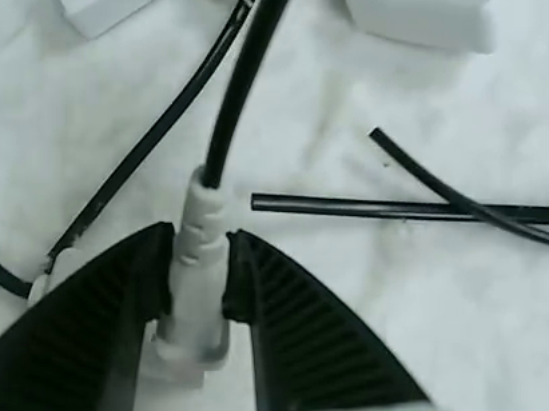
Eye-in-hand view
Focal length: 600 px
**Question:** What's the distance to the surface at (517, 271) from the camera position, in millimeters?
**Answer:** ~173 millimeters

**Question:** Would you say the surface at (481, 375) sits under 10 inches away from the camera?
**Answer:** yes

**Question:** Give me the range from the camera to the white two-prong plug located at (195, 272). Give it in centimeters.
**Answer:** ~12.3 centimeters

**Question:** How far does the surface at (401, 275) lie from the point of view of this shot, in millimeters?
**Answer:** ~177 millimeters

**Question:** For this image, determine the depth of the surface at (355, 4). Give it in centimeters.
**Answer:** ~19.3 centimeters

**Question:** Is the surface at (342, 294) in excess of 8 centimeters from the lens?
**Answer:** yes

